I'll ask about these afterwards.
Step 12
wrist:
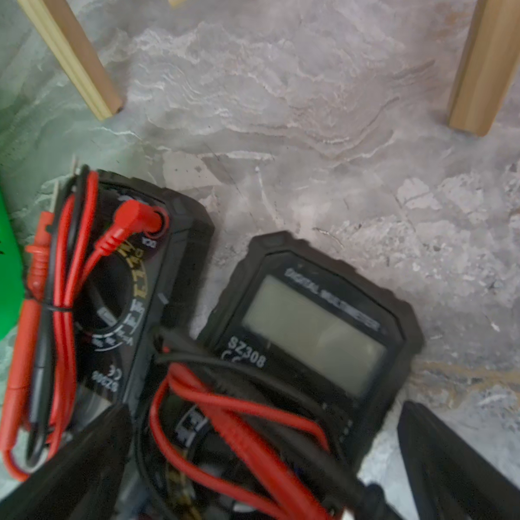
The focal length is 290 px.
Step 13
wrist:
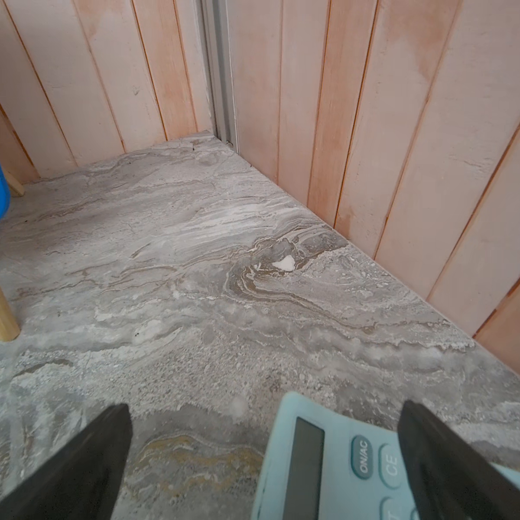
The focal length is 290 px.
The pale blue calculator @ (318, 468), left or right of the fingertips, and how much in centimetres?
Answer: 2.3 to the right
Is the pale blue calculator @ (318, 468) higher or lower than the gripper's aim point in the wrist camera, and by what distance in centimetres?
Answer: 5.7 down
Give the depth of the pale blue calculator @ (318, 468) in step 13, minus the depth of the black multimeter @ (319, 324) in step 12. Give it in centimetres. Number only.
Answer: 4.1
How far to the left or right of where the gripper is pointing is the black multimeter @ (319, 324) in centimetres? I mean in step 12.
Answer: 1.6 to the right
